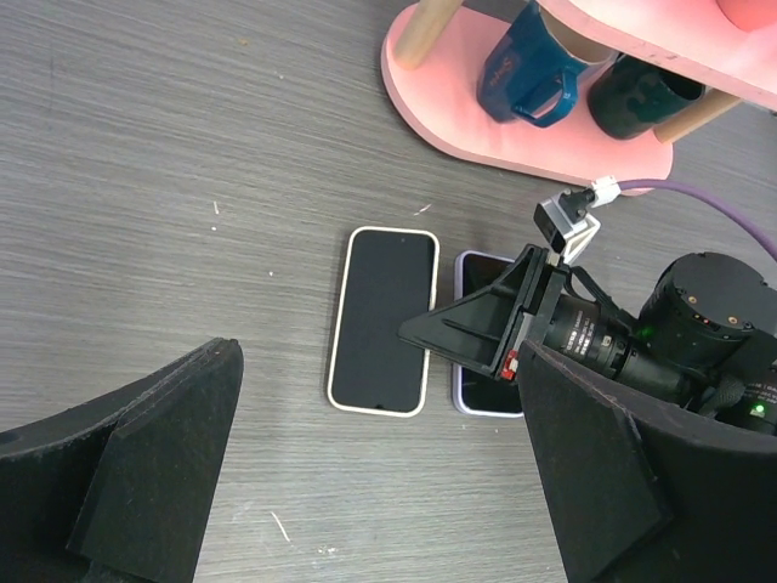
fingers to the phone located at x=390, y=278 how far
Looks like 260 mm.

